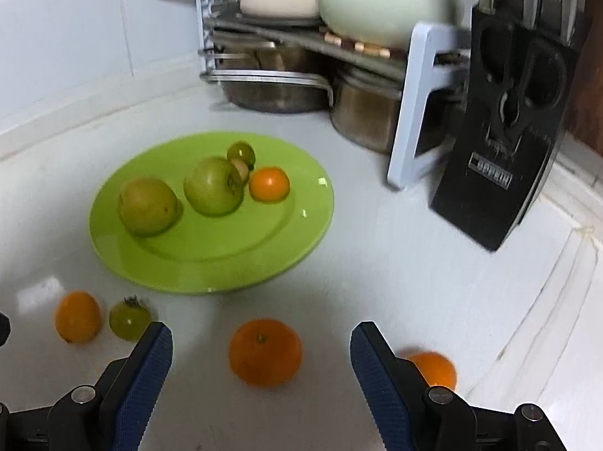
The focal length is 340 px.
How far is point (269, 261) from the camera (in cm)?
24.2
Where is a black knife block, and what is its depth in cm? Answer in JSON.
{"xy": [506, 145], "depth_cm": 21.4}
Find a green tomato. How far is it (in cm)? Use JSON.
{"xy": [128, 317], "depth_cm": 20.2}
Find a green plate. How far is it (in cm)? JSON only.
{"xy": [205, 255], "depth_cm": 26.2}
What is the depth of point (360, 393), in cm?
18.4
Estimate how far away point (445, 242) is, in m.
0.273
